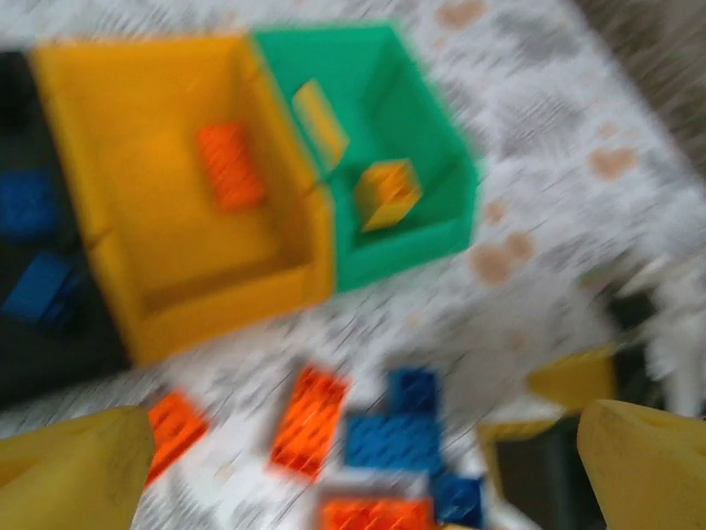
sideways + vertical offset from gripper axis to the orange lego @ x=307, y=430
left: 0.032 m and down: 0.129 m
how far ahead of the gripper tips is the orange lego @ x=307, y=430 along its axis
approximately 0.119 m
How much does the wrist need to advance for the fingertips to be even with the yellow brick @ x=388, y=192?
approximately 0.238 m
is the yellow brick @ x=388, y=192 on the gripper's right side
yes
